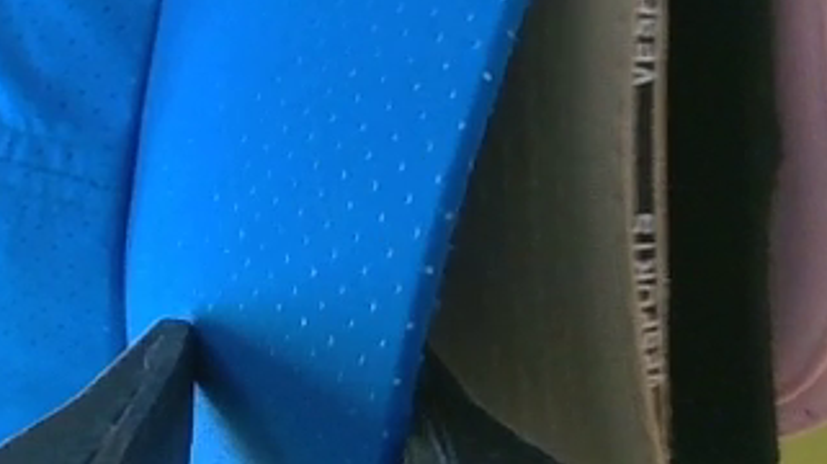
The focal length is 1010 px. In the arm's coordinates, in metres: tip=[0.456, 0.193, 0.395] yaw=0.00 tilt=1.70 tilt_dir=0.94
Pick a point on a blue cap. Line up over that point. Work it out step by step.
Blue cap: at (150, 52)
Spot straight below the gripper: (692, 432)
Error right in the picture ≈ 0.035 m (as if seen from straight overhead; perspective puts the point's pixel left of the landing spot)
Error up in the picture ≈ 0.033 m
Picture right, in the arm's axes = (cos(yaw), sin(yaw)) = (cos(0.00), sin(0.00)) = (1.000, 0.000)
Picture up, in the arm's axes = (-sin(yaw), cos(yaw)) = (0.000, 1.000)
Move = error right · picture right + error up · picture up = 0.035 · (1.000, 0.000) + 0.033 · (0.000, 1.000) = (0.035, 0.033) m
Goal = tip + move = (0.456, 0.193) + (0.035, 0.033) = (0.491, 0.226) m
Length of the move = √(0.035² + 0.033²) = 0.048 m
Lined up to begin with (within 0.02 m)? 0.048 ≥ 0.02, so no
